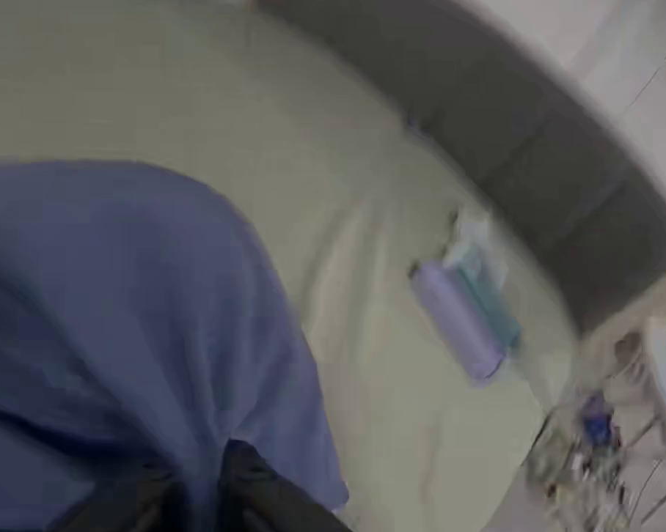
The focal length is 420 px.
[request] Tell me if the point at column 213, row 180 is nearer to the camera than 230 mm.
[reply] Nope.
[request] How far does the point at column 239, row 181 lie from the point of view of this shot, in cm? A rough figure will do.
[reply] 38 cm.
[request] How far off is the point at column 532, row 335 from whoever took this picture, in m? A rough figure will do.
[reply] 0.58 m.
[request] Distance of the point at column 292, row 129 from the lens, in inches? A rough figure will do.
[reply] 20 in.
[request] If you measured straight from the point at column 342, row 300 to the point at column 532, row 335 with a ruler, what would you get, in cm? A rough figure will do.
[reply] 36 cm.
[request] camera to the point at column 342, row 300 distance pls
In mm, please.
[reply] 370 mm.
